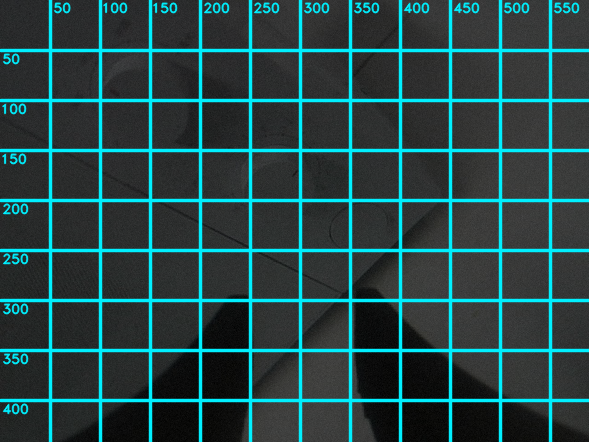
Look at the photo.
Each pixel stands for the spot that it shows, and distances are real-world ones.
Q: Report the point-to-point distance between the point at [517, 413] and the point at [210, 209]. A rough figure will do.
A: About 195 mm.
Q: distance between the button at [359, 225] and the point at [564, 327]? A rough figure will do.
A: ~112 mm
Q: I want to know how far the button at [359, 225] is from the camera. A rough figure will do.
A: Close to 269 mm.
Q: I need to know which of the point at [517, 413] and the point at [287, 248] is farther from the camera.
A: That would be the point at [287, 248].
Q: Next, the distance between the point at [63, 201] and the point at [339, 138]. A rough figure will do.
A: Just about 142 mm.
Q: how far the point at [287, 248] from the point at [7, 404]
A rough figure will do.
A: Roughly 208 mm.
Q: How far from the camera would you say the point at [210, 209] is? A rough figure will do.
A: Its depth is about 248 mm.
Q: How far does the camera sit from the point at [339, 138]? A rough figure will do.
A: Looks like 236 mm.
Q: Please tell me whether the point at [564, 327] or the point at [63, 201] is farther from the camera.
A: Looks like the point at [63, 201].
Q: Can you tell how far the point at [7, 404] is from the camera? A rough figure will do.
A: I'd say 296 mm.
